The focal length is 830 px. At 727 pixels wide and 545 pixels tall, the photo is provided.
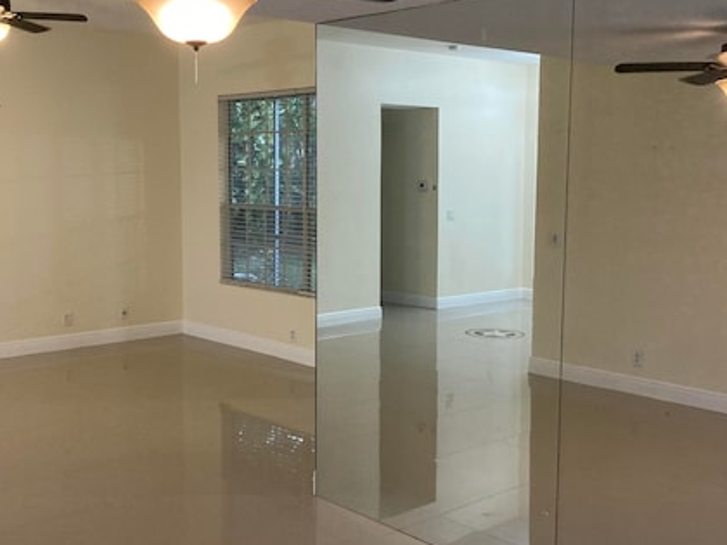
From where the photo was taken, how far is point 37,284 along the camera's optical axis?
286 inches

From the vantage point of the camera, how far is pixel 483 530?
3789mm

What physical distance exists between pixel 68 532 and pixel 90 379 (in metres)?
2.84

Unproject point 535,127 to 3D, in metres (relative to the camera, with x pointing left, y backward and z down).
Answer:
(-0.89, -4.30, -0.75)

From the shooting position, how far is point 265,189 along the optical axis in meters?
7.43

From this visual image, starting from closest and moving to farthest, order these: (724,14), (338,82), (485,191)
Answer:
(724,14)
(485,191)
(338,82)

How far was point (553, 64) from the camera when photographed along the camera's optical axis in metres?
3.84

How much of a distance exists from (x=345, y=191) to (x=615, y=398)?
361 centimetres

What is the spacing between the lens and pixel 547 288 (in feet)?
14.0

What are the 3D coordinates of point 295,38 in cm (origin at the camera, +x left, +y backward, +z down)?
(57, -684, -195)

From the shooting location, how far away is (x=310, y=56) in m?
6.75

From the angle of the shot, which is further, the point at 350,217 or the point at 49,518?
the point at 350,217

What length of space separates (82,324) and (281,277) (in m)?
1.95

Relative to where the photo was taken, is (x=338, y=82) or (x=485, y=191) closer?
(x=485, y=191)

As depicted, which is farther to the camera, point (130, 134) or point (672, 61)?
point (130, 134)

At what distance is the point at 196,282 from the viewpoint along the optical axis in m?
8.12

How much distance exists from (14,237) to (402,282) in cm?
347

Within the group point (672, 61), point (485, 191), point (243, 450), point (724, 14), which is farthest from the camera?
point (485, 191)

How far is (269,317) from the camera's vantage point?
7338 mm

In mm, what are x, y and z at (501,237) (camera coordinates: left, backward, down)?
(-886, -5383, -225)

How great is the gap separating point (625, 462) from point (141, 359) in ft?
14.1

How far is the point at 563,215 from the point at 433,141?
13.6 feet

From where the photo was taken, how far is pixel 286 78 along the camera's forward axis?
695 cm
